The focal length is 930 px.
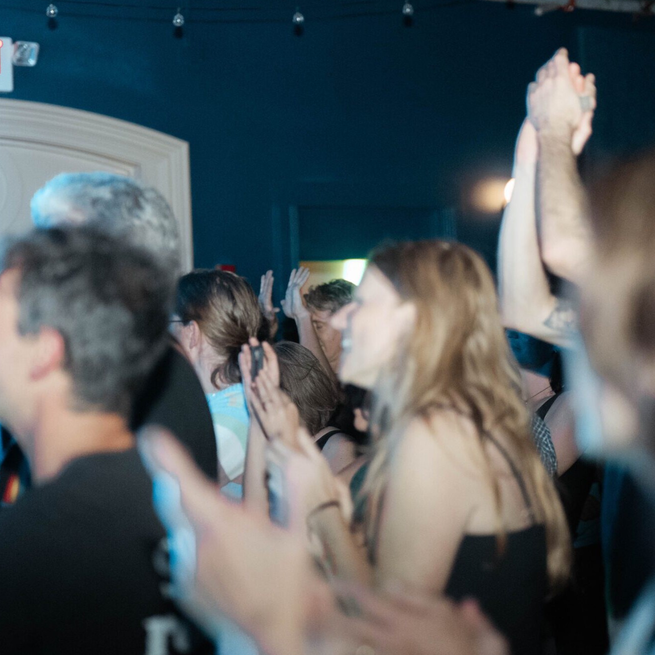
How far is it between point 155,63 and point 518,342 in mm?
3072

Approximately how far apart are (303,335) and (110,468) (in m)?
2.98

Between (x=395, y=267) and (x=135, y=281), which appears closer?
(x=135, y=281)

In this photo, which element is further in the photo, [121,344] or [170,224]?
[170,224]

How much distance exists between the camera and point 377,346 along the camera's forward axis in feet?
5.36

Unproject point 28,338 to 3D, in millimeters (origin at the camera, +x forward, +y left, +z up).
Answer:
(1238, 397, -15)

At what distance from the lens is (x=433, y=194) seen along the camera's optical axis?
5912 mm

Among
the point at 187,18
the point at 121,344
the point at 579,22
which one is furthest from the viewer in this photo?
the point at 579,22

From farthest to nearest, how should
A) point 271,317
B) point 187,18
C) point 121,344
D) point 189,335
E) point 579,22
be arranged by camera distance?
1. point 579,22
2. point 187,18
3. point 271,317
4. point 189,335
5. point 121,344

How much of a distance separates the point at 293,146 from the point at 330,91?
1.41ft

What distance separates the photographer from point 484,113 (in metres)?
6.07

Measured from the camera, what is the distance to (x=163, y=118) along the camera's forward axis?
5.30 metres

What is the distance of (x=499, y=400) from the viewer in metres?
1.59

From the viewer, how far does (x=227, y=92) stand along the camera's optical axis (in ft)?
17.9

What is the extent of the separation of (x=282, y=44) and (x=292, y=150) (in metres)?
0.63

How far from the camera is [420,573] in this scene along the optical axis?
1.36 m

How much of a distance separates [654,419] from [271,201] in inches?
192

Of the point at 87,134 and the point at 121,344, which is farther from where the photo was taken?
the point at 87,134

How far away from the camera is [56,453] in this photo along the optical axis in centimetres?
123

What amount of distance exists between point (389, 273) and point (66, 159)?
12.8 feet

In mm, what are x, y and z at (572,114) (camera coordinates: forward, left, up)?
(1701, -448, 390)

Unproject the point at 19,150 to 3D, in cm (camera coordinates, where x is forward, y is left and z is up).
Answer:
(503, 166, 96)

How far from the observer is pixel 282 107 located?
557 cm
